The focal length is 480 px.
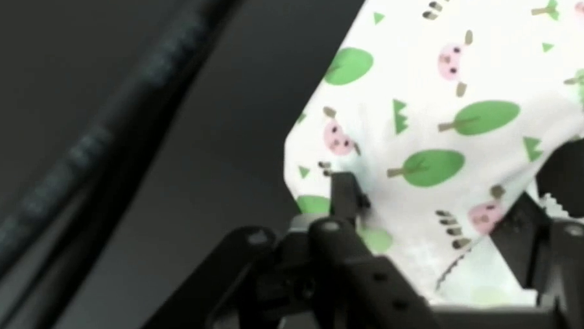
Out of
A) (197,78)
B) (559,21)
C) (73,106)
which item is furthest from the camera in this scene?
(73,106)

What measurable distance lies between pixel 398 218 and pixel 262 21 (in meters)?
0.09

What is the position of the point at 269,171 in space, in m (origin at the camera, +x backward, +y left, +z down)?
(-0.207, 0.009, 0.003)

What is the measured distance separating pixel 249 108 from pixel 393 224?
81 millimetres

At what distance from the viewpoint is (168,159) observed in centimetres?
21.8

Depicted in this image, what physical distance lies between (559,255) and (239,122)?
0.14 meters

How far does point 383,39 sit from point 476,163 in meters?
0.05

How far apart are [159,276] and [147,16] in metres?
0.12

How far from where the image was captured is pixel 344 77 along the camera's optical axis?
0.15 metres

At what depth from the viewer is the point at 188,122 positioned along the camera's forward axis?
21.0 centimetres

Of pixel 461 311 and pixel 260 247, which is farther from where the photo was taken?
pixel 260 247

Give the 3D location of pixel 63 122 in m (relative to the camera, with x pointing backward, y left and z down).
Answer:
(-0.227, 0.103, -0.019)

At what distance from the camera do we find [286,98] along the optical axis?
194 millimetres

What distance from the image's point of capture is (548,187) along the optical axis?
0.577ft

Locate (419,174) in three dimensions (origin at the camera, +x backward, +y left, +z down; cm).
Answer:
(-14.6, -4.0, 0.3)

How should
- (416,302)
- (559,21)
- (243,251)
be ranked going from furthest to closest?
(559,21) → (243,251) → (416,302)

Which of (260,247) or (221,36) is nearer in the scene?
(260,247)

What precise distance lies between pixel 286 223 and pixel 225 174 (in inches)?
1.37

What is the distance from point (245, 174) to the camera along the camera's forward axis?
210 mm

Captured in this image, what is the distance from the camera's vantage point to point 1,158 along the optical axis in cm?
24.3

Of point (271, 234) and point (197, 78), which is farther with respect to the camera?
point (197, 78)

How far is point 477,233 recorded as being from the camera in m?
0.15

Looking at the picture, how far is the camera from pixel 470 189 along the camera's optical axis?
0.14 m
